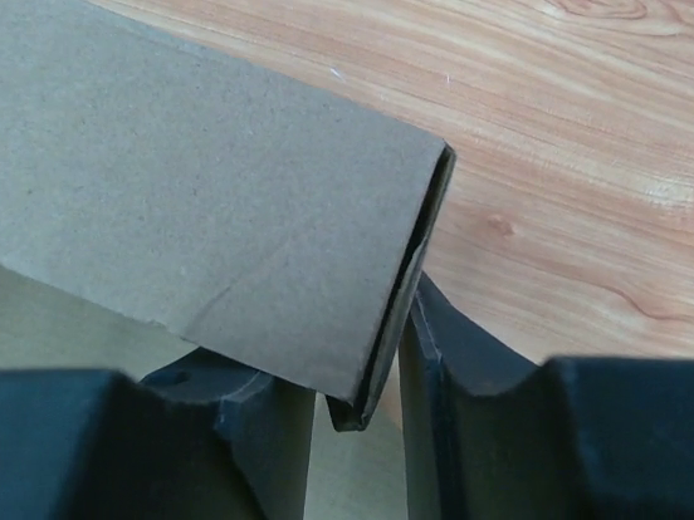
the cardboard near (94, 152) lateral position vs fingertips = 0.038 m left
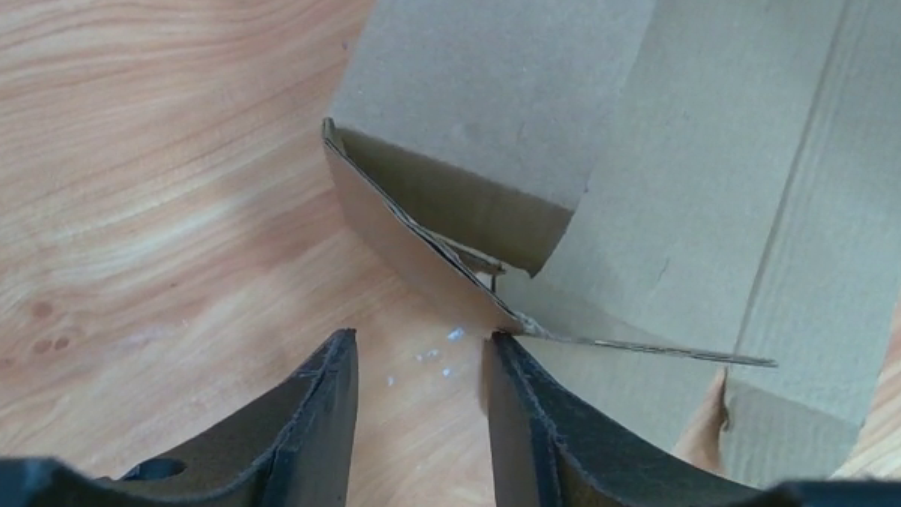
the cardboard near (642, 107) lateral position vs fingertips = 0.076 m right
